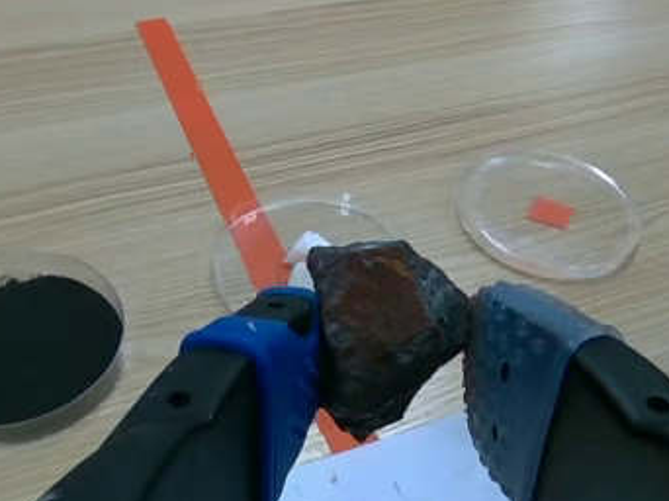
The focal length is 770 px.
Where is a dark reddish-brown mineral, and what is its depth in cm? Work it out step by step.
Location: (394, 318)
Opposite edges: (325, 343), (471, 330)
Apparent size = √((471 - 325)² + (343 - 330)²) = 147 px
Actual size ≈ 2.4 cm
Distance from the camera = focal length × actual size / apparent size = 770 × 2.4 / 147 = 12.6 cm
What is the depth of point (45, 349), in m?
0.31
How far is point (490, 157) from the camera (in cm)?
41.6
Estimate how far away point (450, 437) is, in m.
0.30
